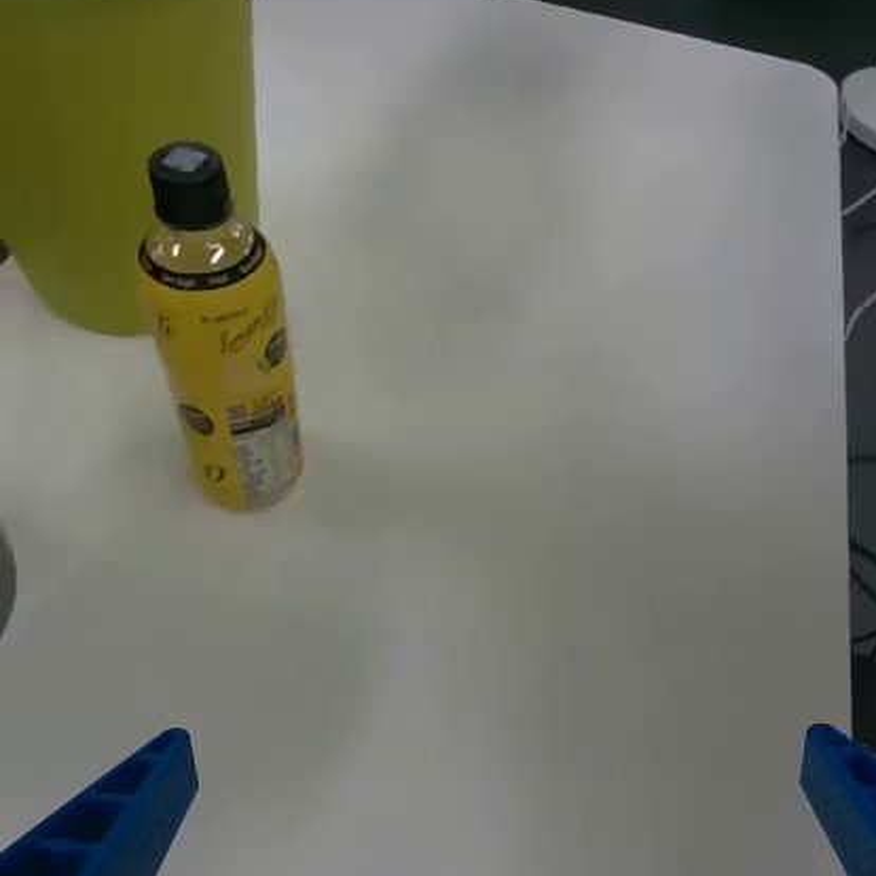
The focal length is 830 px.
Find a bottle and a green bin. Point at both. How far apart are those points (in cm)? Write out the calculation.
Bottle: pixel (227, 371), depth ≈ 38.9 cm
Green bin: pixel (128, 106), depth ≈ 42.1 cm
Difference across the image ≈ 15.5 cm
Depth difference = 42.1 - 38.9 = 3.2 cm
Straight-line distance = √(difference across the image² + depth difference²) = √(15.5² + 3.2²) = 15.8 cm
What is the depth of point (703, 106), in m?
0.821
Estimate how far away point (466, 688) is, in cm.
43.7
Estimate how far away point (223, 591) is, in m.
0.451
